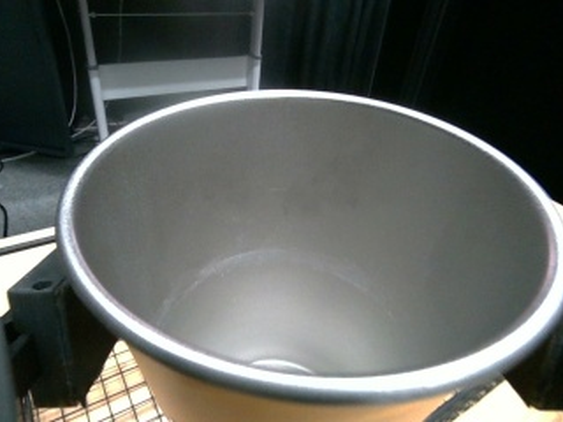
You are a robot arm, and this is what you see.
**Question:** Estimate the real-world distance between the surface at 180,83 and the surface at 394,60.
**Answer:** 0.91 m

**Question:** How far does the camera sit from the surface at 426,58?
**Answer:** 1.40 m

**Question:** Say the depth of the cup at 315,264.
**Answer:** 0.12 m

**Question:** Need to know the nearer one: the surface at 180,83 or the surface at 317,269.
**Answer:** the surface at 317,269

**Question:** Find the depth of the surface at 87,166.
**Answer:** 0.07 m

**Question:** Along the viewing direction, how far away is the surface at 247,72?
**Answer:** 1.84 m

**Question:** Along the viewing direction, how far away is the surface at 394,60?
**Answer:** 1.51 m

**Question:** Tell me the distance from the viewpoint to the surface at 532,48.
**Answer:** 1.14 m

